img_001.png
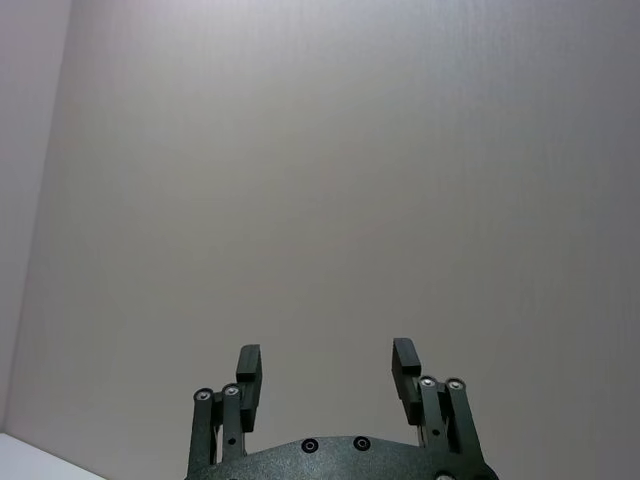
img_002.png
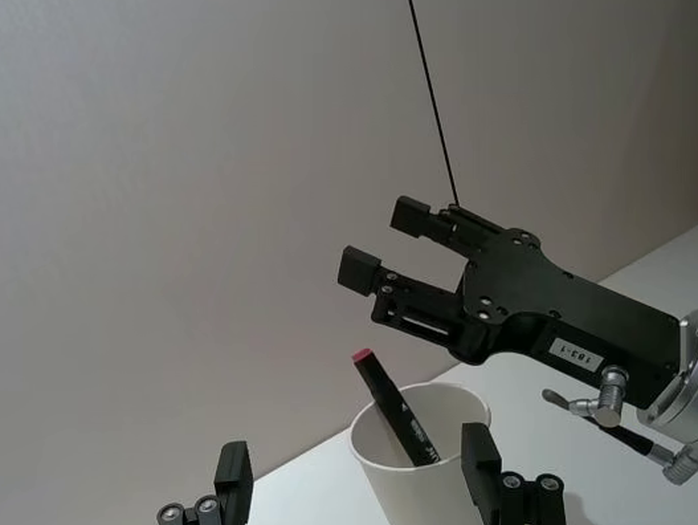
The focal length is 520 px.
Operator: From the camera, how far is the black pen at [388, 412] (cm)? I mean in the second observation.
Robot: ~32.8 centimetres
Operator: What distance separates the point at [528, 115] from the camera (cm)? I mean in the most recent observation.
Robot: ~60.3 centimetres
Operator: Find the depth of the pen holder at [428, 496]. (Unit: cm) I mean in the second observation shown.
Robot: ~28.9 centimetres
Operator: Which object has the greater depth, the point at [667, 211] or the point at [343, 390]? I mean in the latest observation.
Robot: the point at [667, 211]
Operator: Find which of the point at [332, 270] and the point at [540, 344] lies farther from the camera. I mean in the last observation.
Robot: the point at [332, 270]
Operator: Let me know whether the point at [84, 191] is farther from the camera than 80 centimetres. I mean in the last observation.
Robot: no
